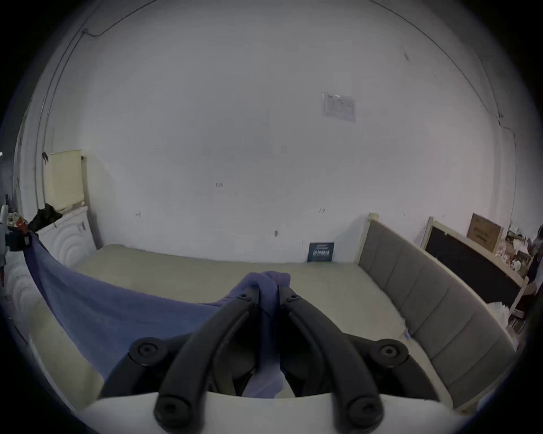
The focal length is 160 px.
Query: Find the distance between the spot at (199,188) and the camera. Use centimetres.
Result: Around 86.3 cm.
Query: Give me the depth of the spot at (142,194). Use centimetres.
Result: Around 84.1 cm.
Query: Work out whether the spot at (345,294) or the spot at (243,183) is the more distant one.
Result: The spot at (243,183).
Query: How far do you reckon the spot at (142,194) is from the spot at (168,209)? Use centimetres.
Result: Around 23.7 cm.
